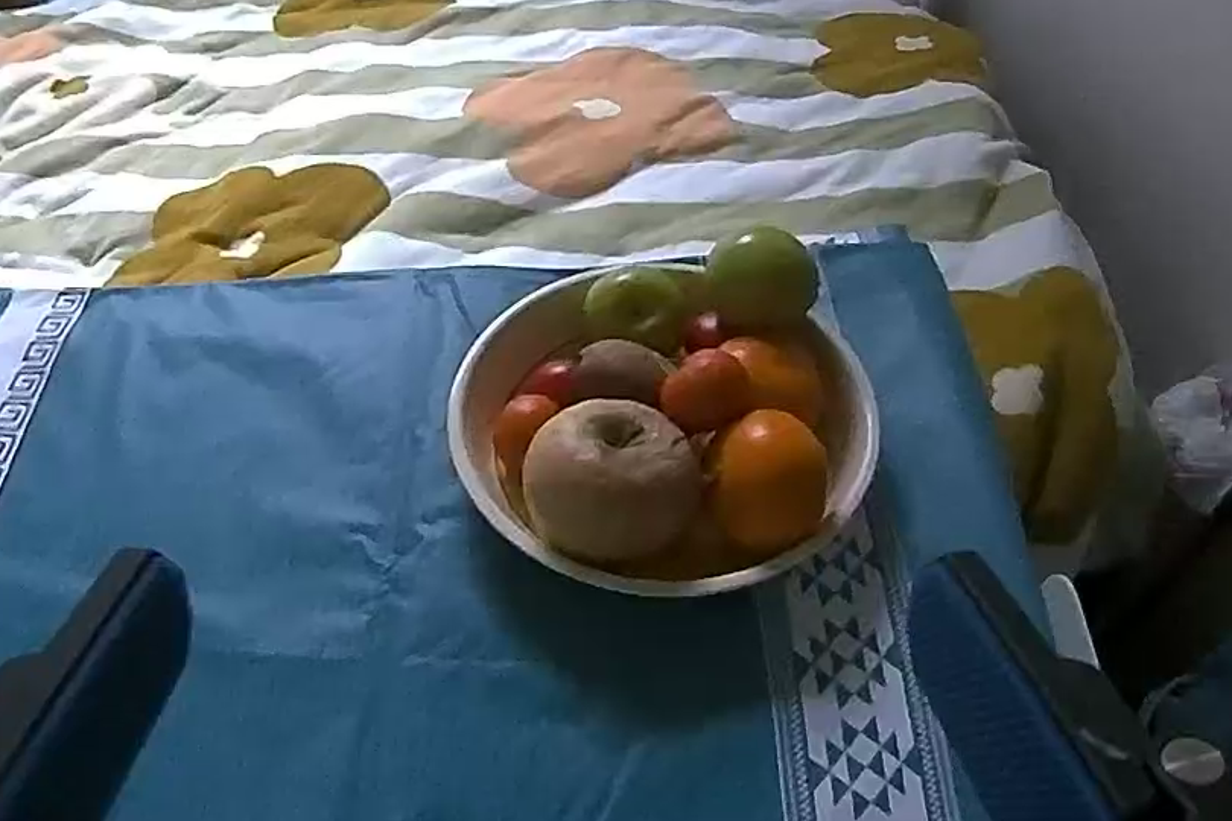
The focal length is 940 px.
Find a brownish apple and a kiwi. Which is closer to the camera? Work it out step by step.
Brownish apple: pixel (612, 475), depth ~ 35.5 cm
Kiwi: pixel (616, 368), depth ~ 41.6 cm
Comparison: 35.5 < 41.6
Closer: brownish apple
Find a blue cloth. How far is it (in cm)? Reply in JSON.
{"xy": [385, 788], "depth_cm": 32.6}
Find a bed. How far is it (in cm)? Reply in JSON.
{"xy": [266, 117], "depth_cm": 105.3}
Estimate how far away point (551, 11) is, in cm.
117.5
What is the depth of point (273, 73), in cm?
113.2
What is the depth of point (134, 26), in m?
1.237
